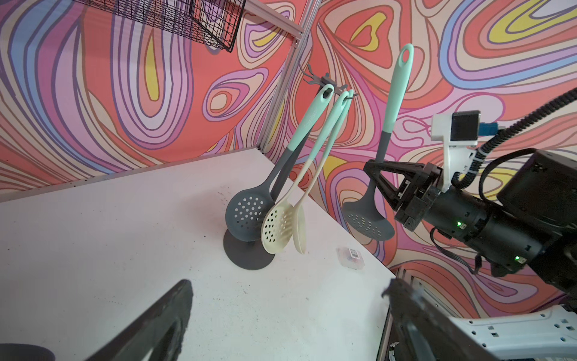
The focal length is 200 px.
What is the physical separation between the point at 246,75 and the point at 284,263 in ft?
1.895

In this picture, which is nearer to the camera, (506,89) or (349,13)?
(506,89)

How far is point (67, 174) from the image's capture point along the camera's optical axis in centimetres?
46.3

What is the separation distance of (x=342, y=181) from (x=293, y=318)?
478 mm

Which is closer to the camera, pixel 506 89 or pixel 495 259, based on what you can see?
pixel 495 259

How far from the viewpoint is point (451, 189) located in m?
0.265

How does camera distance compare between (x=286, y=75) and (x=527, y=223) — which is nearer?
(x=527, y=223)

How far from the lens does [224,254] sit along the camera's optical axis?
1.582ft

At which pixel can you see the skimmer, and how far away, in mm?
[397, 93], 284 mm

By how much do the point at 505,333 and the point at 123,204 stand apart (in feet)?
2.628

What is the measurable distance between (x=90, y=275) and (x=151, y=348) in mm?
421

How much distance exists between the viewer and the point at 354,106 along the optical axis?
0.694 meters

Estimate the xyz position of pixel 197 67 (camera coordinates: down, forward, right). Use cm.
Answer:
(-28.2, 55.2, -25.2)

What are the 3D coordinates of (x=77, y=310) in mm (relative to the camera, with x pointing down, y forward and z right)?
(194, 312, -330)

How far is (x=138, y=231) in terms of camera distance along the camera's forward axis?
43.6cm

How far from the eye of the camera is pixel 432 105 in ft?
1.863

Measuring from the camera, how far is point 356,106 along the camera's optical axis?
0.689 metres

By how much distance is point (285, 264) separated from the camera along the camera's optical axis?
20.79 inches
